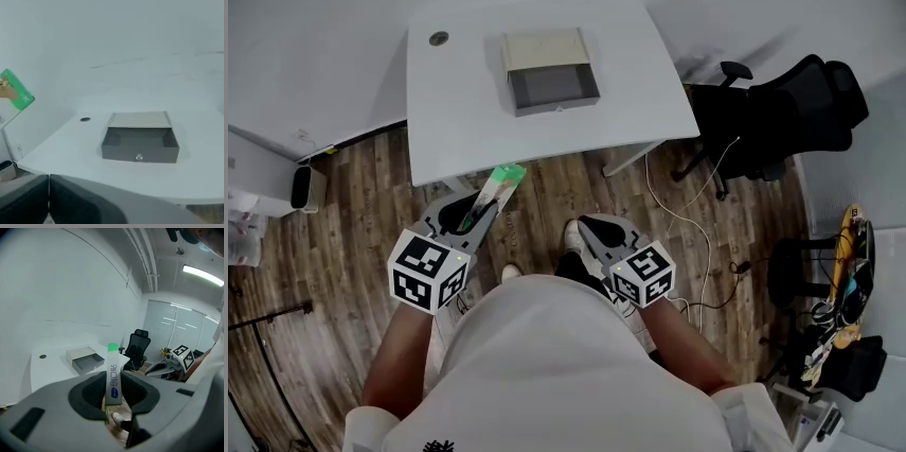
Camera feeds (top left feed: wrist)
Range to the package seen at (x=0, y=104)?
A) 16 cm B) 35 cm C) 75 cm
A
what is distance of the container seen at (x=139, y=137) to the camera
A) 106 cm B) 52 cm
B
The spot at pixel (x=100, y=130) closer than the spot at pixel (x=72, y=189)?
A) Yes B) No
B
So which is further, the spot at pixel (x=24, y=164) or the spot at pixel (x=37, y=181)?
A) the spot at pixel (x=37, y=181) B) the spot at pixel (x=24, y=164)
B
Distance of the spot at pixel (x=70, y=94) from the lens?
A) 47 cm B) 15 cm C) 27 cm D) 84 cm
D
